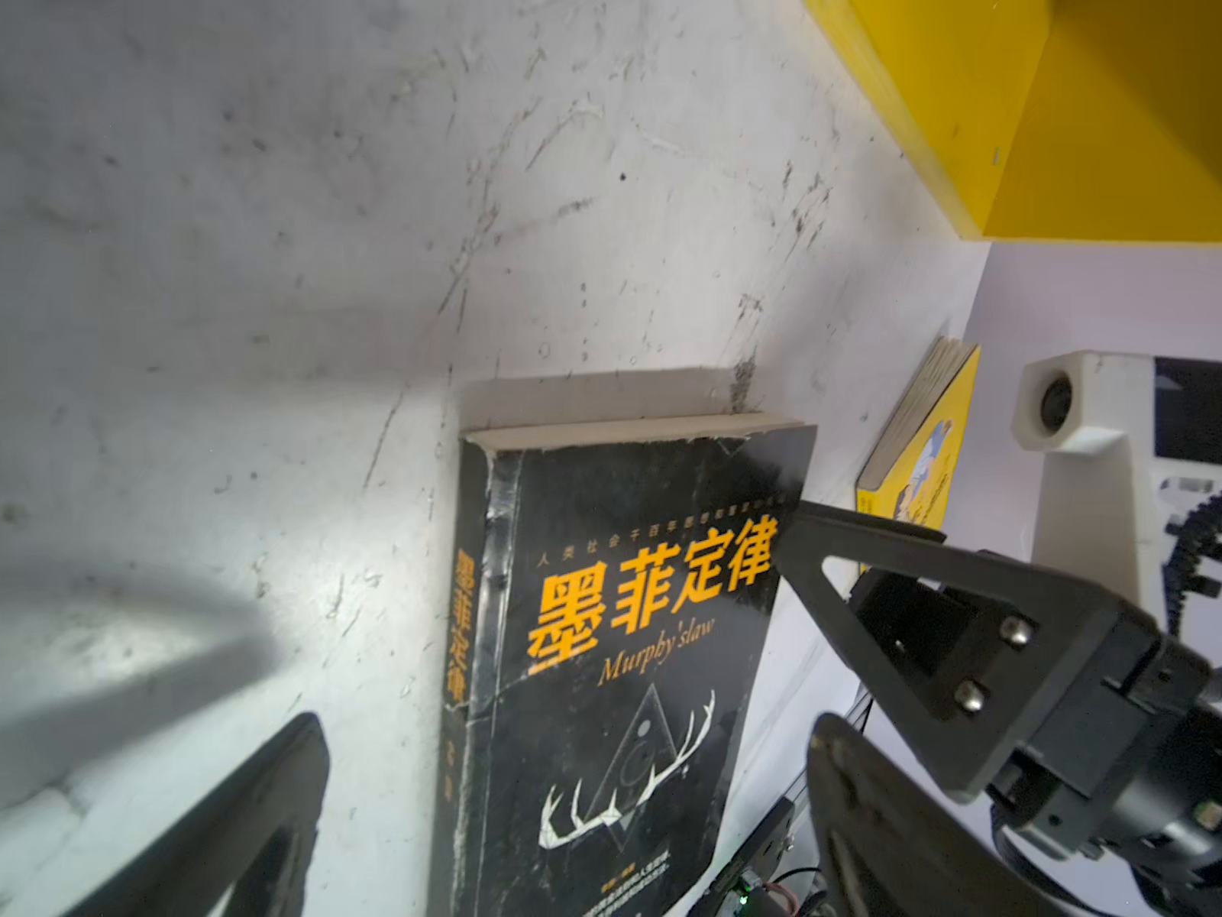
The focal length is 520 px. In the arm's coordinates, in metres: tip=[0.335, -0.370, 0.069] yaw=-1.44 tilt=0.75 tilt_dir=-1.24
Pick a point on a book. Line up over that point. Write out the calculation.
Book: pixel (608, 675)
Going straight down, the gripper lands at: (453, 639)
Error right in the image ≈ 0.044 m
Error up in the image ≈ -0.030 m
Image right, in the arm's axes = (cos(yaw), sin(yaw)) = (cos(-1.44), sin(-1.44)) = (0.130, -0.991)
Image up, in the arm's axes = (-sin(yaw), cos(yaw)) = (0.991, 0.130)
Move = error right × image right + error up × image up = 0.044 × (0.130, -0.991) + (-0.030) × (0.991, 0.130) = (-0.024, -0.048) m
Goal = tip + move = (0.335, -0.370) + (-0.024, -0.048) = (0.311, -0.418) m
Length of the move = √((-0.024)² + (-0.048)²) = 0.054 m
Lined up before the move (within 0.02 m)? 0.054 ≥ 0.02, so no
